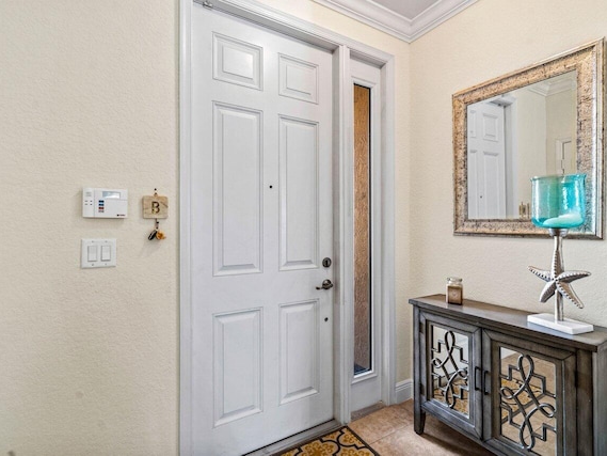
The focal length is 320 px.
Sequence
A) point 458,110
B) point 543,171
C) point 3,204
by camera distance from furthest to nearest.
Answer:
point 458,110
point 543,171
point 3,204

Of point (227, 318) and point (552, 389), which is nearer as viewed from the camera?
point (552, 389)

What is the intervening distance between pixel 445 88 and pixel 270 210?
135cm

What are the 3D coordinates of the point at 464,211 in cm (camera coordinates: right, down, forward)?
(96, -10, 185)

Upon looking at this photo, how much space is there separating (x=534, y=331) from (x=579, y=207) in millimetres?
540

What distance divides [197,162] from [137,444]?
4.13 ft

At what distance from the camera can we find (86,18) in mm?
1279

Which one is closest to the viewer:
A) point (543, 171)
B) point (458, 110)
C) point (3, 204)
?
point (3, 204)

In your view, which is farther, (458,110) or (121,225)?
(458,110)

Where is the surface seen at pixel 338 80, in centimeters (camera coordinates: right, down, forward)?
(21, -88, 189)

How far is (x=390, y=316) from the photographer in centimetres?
207

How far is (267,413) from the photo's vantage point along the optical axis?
1717mm

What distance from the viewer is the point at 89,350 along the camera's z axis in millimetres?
1284

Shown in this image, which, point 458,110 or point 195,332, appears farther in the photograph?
point 458,110

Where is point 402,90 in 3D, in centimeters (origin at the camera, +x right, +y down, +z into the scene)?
(69, -95, 217)

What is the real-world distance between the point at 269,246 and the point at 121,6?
4.03ft

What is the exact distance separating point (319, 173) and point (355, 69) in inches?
29.0

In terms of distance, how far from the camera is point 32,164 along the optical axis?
47.1 inches

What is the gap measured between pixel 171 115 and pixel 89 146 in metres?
0.35

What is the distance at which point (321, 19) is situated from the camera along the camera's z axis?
182cm

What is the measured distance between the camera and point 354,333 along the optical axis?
2.05 m

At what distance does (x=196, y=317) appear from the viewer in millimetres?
1536

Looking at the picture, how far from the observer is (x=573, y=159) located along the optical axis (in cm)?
136
